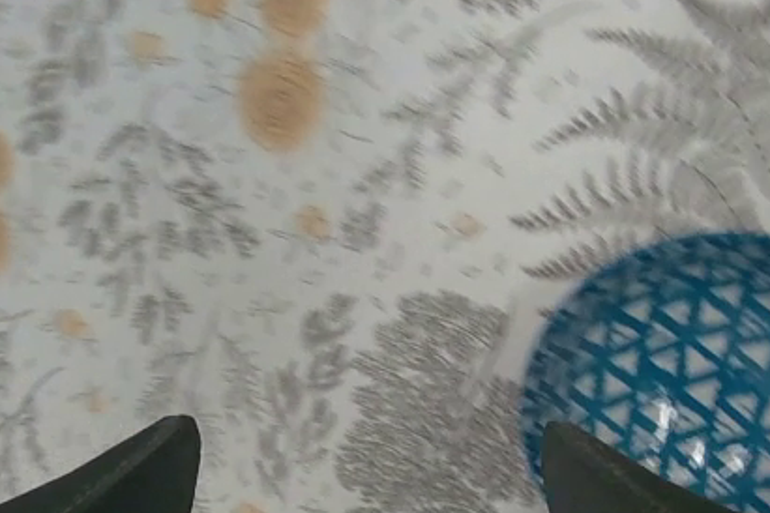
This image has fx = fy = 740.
how much do we shift the wrist sideways to center the fingers on the blue bowl near (737,362)
Measure in centimeters.
Answer:
13.1 to the right
